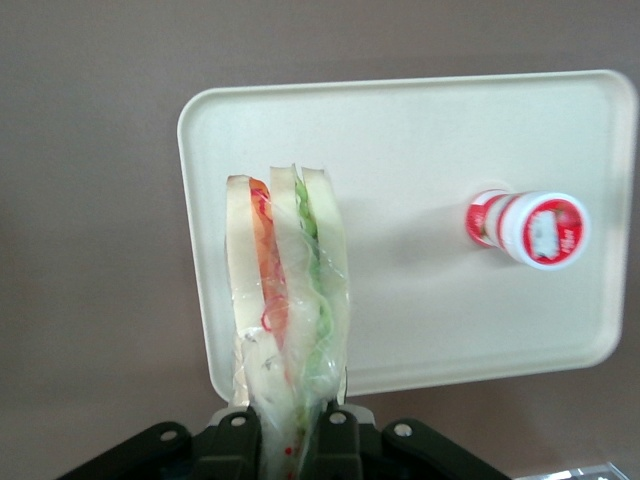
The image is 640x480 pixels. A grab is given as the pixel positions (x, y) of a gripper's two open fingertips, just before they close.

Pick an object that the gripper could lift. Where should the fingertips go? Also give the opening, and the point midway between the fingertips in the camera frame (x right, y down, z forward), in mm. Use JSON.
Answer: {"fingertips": [[511, 273], [541, 176]], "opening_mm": 74, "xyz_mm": [150, -14, 284]}

